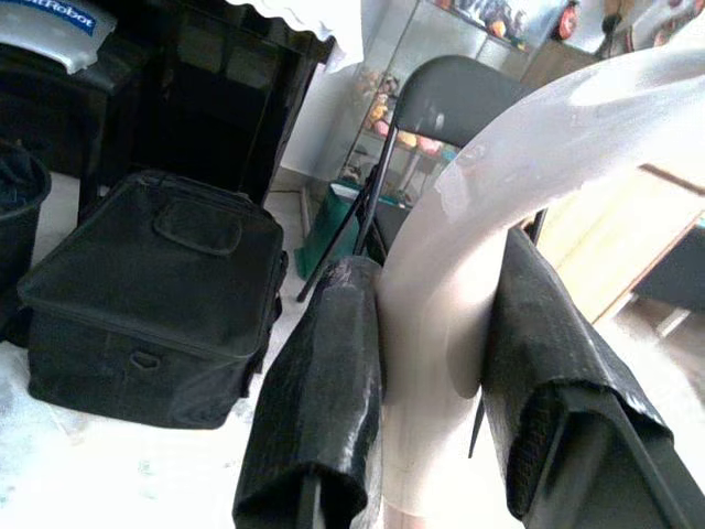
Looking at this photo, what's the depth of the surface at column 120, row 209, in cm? 90.1 centimeters
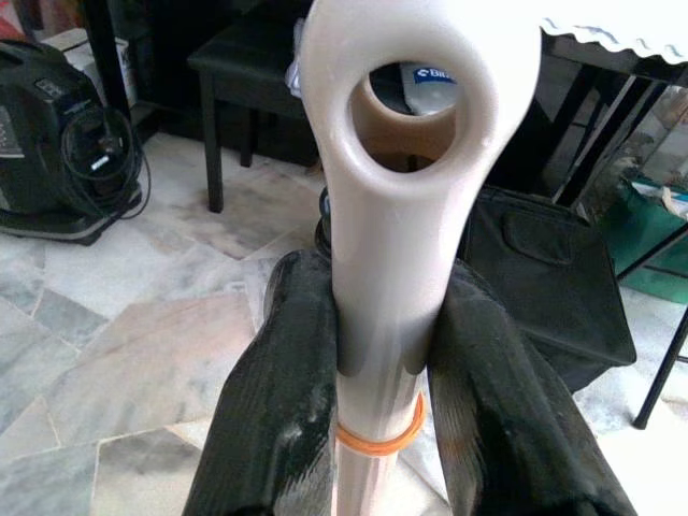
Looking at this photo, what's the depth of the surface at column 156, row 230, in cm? 117.3 centimeters
